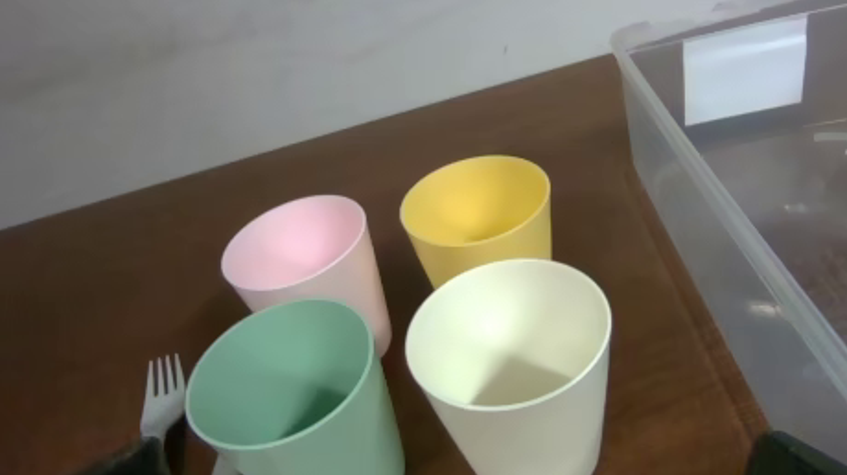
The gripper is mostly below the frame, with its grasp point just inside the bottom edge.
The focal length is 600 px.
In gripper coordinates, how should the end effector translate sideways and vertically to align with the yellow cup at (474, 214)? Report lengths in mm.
4 mm right / 56 mm down.
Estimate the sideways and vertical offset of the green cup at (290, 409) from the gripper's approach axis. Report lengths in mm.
86 mm left / 123 mm down.
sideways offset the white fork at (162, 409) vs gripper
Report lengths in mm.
175 mm left.
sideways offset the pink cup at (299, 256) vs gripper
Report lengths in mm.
96 mm left.
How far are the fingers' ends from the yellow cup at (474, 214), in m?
0.249 m.
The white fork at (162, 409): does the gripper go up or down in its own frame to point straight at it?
Down.
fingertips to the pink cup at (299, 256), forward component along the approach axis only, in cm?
23.5 cm.
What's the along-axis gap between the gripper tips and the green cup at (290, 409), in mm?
157 mm.
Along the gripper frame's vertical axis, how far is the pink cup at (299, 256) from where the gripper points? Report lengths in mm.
79 mm down.
